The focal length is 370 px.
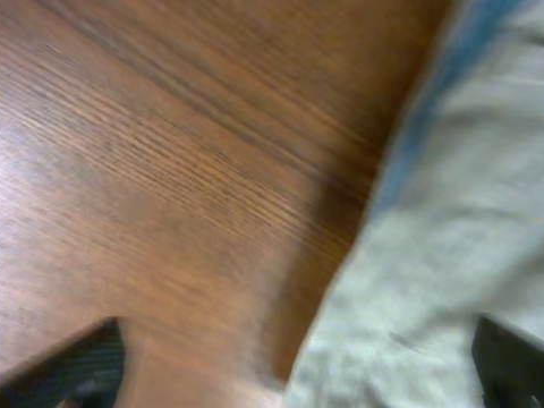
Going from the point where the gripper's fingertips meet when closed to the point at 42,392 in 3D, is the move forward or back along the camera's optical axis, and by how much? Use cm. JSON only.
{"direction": "back", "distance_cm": 2.6}

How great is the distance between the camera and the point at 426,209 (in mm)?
139

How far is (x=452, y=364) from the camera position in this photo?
0.532 feet

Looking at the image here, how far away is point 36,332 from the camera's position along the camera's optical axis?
0.567 ft

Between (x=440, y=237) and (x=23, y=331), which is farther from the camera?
(x=23, y=331)

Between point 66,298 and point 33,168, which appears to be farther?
point 66,298

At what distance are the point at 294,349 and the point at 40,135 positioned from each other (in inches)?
5.22

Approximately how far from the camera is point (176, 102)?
0.419 feet

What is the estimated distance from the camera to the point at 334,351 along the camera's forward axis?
16.5 centimetres

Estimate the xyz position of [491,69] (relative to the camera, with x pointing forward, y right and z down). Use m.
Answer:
(0.120, 0.076, -0.046)

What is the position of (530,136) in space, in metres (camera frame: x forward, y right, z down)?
(0.125, 0.094, -0.024)

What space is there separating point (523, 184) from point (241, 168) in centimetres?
10.6

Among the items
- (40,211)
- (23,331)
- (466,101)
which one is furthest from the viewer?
(23,331)

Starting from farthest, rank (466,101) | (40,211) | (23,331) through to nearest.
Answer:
(23,331) → (40,211) → (466,101)

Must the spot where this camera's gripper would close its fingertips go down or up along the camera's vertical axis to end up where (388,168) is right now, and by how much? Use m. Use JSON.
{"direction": "up", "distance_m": 0.047}

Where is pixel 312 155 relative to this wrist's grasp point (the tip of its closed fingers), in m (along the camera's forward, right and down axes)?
(0.037, 0.008, -0.051)

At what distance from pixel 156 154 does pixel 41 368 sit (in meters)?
0.081

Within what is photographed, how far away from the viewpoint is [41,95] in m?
0.131

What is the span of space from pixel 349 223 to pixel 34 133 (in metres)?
0.118

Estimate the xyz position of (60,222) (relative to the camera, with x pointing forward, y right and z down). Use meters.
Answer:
(0.149, -0.082, 0.007)

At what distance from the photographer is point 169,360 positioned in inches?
6.86

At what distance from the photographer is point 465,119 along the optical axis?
12.7cm

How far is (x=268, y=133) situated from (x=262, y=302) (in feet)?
0.236

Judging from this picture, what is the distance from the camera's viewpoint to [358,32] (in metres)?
0.116

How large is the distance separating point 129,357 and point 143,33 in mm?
139

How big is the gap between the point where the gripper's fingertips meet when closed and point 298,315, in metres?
0.066

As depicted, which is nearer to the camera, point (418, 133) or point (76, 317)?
point (418, 133)
